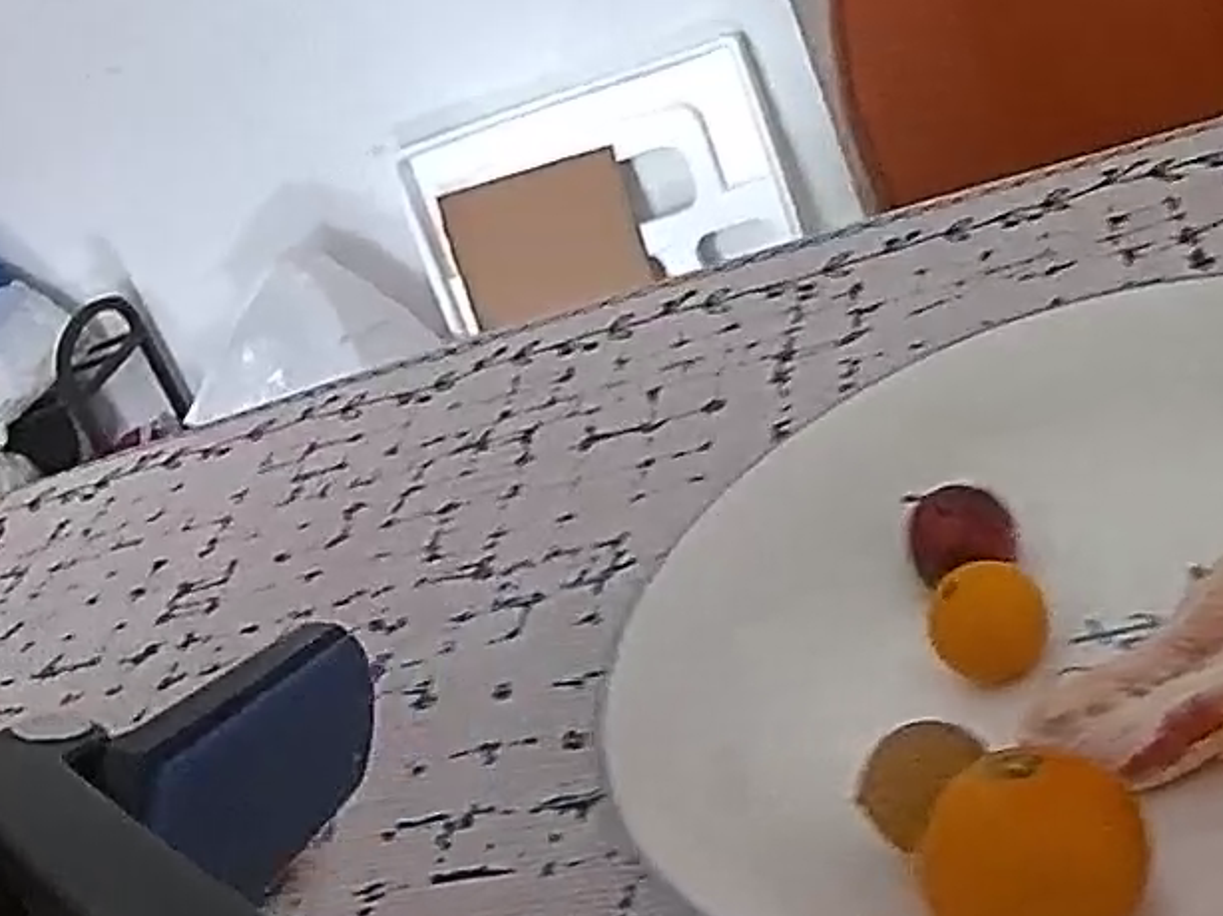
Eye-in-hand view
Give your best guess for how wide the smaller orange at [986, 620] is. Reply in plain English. Just about 2.4 cm.
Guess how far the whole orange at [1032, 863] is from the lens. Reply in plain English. That's 21.5 cm.
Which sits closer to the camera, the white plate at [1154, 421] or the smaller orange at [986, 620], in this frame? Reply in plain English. The smaller orange, by the look of it.
